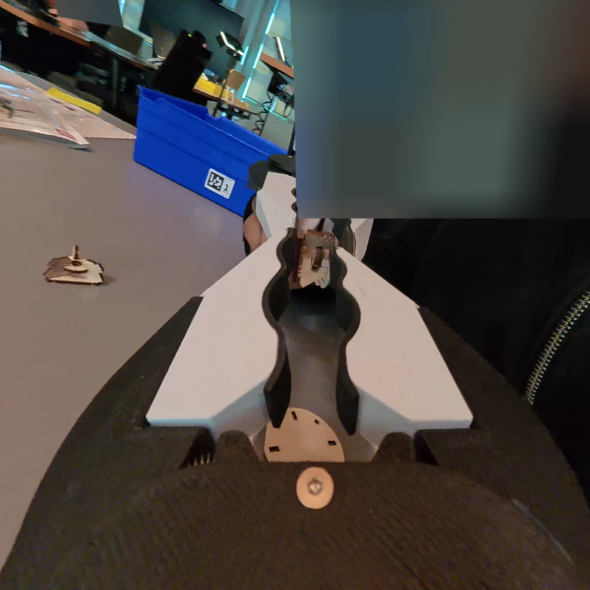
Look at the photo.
> From the spot at (309,291), how far is the spot at (213,147) in cm?
25
> distance from camera to the spot at (213,147) in cm?
44
> Depth estimate for the spot at (203,442), please. I need it in cm.
7
> Camera distance of the spot at (309,291) in cm?
36
> Let me know the depth of the spot at (101,64). I need it in cm.
206
> How far does the camera sit from the spot at (48,463) in cm?
14
> What distance separates the spot at (107,385) from the camera in cm?
8
